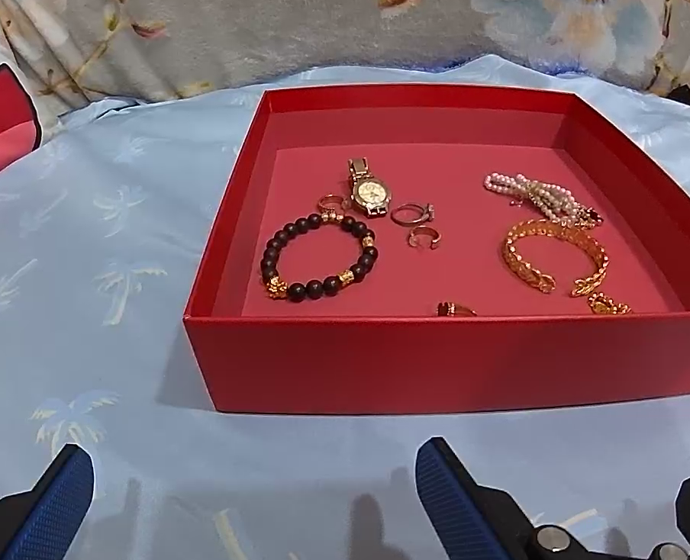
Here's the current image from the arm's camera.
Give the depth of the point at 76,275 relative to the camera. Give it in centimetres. 23.6
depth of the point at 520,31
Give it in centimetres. 41.1
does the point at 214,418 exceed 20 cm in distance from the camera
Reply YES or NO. NO
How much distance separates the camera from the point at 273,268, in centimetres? 22.7
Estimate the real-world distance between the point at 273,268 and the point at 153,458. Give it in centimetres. 10.9
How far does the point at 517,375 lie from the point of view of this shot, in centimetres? 15.2
